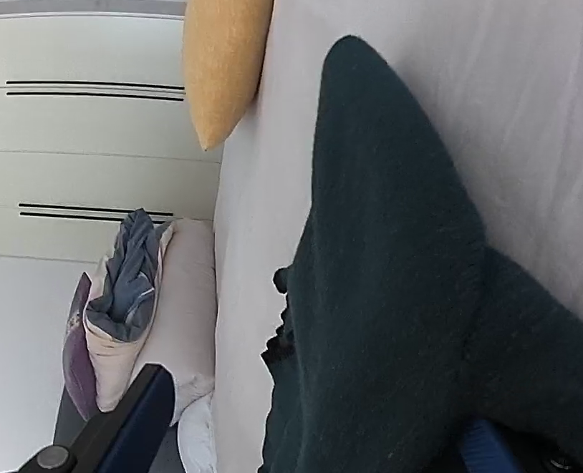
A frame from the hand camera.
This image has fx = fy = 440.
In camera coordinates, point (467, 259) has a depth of 11 centimetres.
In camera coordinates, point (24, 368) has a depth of 178 centimetres.
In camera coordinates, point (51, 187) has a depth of 220 centimetres.
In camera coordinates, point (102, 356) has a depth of 122 centimetres.
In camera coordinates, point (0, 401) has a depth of 159 centimetres.
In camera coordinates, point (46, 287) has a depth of 224 centimetres.
